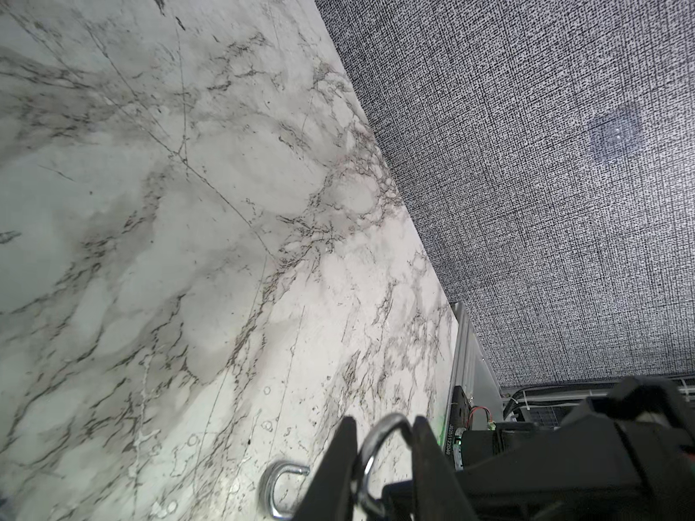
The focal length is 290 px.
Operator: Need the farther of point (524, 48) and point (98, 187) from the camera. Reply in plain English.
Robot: Point (524, 48) is the more distant one.
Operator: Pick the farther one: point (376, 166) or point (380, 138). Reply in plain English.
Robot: I'd go with point (380, 138).
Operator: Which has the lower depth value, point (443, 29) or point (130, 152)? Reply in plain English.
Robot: That's point (130, 152).
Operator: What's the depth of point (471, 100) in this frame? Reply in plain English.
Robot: Approximately 47.4 centimeters.
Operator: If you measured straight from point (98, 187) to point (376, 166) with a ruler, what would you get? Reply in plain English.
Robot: I get 36.4 centimeters.
